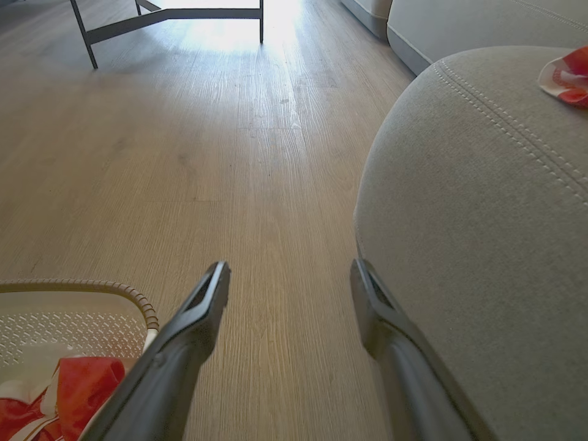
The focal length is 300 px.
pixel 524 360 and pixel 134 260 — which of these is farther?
pixel 134 260

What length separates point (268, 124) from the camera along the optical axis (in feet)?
2.807

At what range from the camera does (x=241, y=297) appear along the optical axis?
46.8 centimetres

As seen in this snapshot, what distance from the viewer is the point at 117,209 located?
588 mm

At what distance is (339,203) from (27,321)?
20.39 inches

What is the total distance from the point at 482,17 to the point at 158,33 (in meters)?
1.345

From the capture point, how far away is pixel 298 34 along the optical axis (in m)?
1.494

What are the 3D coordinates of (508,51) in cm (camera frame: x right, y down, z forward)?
(17.8, -14.0, 25.1)

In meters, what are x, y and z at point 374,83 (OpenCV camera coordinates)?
(0.287, -0.490, 1.098)

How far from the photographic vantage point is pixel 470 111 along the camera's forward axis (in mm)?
227

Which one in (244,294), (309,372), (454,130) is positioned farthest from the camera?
(244,294)

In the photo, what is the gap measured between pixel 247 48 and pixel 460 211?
4.442 ft

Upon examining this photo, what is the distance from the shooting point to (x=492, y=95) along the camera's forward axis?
219 mm

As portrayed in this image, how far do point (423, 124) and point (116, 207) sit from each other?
0.567m

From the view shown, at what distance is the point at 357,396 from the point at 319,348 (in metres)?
0.074

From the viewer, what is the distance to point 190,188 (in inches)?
25.30

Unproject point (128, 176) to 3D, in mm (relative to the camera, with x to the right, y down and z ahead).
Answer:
(-367, -98, 662)

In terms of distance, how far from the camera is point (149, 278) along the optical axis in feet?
1.577

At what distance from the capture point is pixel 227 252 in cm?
52.8

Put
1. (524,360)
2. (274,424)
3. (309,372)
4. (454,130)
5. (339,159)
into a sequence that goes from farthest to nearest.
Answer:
1. (339,159)
2. (309,372)
3. (274,424)
4. (454,130)
5. (524,360)

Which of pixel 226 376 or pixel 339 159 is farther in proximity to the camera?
pixel 339 159

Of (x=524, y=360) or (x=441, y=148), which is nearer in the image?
(x=524, y=360)

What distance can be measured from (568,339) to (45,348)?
0.434 metres
